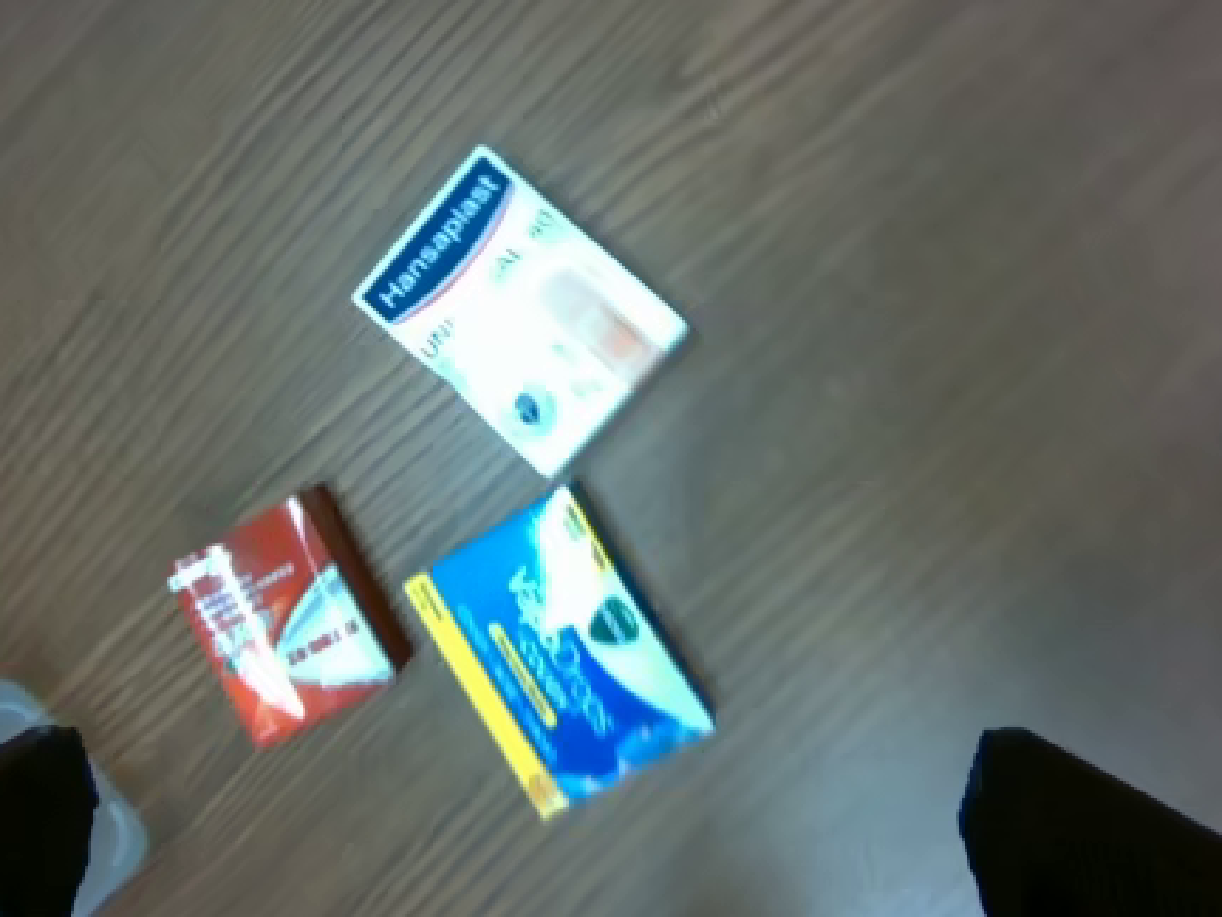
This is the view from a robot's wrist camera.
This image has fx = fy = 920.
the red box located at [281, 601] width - 7.6 cm
